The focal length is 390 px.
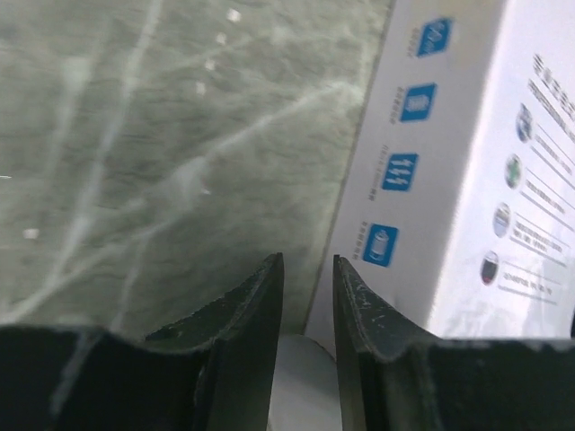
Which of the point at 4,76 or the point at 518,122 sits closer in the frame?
the point at 4,76

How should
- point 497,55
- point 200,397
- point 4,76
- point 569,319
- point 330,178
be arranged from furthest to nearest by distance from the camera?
point 569,319, point 330,178, point 497,55, point 4,76, point 200,397

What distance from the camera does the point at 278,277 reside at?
0.13 m

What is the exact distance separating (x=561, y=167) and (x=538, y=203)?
0.090ft

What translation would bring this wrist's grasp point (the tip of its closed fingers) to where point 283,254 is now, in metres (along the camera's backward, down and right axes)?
(-0.014, -0.002, -0.009)

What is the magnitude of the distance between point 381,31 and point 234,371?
162 millimetres

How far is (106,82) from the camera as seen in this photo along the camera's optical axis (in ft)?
0.39

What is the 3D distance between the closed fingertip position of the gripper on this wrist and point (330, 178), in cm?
4.4

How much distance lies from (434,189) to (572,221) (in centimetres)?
10.7

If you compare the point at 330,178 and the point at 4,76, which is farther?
the point at 330,178

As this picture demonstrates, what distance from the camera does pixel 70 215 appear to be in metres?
0.12

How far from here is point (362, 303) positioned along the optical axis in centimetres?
9.4

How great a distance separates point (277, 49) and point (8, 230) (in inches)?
4.17

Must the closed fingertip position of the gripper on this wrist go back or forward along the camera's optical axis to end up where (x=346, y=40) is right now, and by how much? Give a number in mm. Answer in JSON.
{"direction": "forward", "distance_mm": 19}

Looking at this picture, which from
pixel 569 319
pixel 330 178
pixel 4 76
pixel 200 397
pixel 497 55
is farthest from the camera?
pixel 569 319

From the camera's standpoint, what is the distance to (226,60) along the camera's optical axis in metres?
0.14

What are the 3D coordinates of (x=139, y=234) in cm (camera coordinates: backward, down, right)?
(-13.0, 0.6, -4.7)

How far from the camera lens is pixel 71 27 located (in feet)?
0.37

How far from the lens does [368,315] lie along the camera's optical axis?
86 millimetres

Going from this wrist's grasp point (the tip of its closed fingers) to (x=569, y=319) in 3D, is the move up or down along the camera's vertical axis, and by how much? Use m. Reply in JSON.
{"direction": "down", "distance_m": 0.039}

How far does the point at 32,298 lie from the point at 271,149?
0.09 meters

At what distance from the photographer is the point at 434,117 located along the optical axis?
5.63 inches

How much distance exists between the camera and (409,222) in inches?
5.51

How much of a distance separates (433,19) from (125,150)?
13.0 centimetres

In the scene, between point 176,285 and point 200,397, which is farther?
point 176,285

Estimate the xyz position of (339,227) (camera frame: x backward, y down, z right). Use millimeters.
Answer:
(-172, 5, 23)

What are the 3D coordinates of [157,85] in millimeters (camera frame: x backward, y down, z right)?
(-128, -41, -41)
